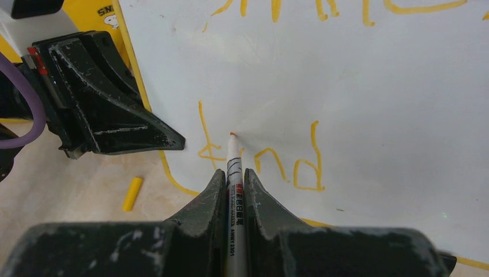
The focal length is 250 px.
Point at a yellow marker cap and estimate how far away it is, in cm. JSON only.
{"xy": [136, 182], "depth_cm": 30.8}
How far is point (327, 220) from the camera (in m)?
0.219
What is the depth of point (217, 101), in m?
0.190
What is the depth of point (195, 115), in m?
0.206
